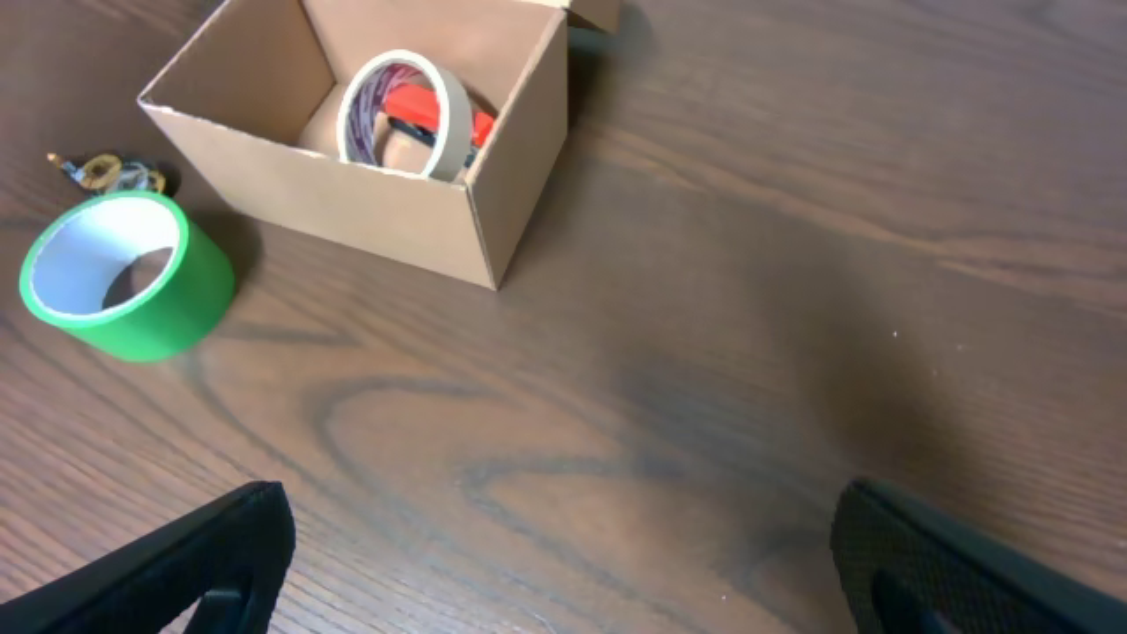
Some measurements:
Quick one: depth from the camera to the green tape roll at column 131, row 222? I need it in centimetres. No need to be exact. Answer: 35 centimeters
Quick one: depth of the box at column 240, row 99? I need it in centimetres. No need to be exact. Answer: 35 centimeters
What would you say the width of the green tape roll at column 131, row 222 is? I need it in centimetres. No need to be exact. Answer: 10 centimeters
